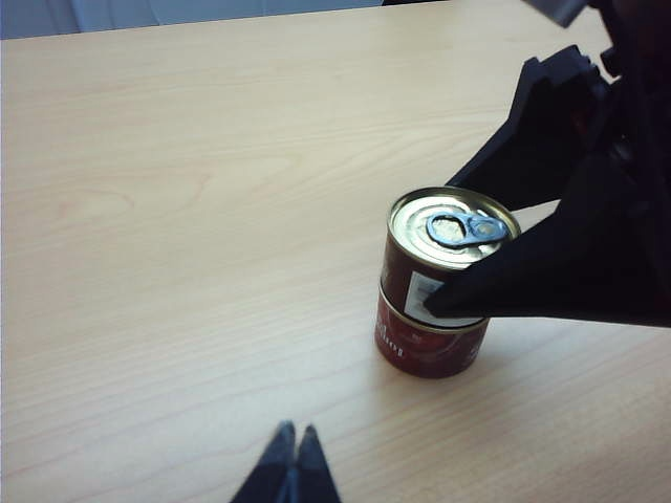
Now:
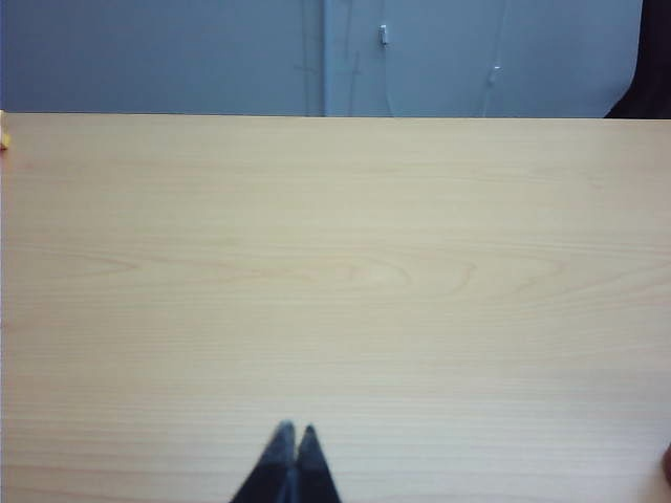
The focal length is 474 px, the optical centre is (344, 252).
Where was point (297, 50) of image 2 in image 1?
out of view
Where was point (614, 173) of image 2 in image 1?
[354, 61]
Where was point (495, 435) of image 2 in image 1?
[218, 341]
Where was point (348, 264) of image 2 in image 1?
[58, 201]
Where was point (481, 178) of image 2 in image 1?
[222, 82]
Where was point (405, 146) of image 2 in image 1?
[137, 57]
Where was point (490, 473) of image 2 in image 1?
[210, 380]
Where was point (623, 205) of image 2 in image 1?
[359, 91]
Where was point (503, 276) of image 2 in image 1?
[239, 180]
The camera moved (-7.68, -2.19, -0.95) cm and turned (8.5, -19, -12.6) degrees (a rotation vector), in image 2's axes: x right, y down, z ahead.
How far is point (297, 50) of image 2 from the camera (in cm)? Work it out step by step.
Same point in image 1: out of view, so can't triangulate
Depth ~ 185.0 cm
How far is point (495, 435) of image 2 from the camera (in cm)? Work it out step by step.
Same point in image 1: (218, 341)
Lens distortion: small
Corrected for the turn = (218, 341) rotated by (-8.5, 19, 12.6) degrees = (352, 399)
Shift in x = 352 - 495 = -143 px
Pixels from centre = 352 - 344 = 8 px
Depth = (focal length * move right - pixels from centre * move ahead) / shift = (474 * (-7.68) - 8 * (-0.95)) / (-143) = (-3640.32 - (-7.6)) / (-143) = -3632.72 / (-143) = 25.4 cm
